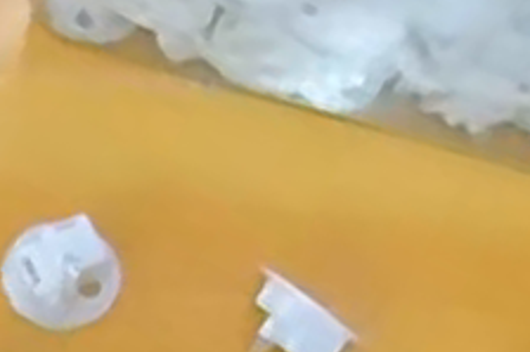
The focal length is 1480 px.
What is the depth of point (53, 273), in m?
0.405
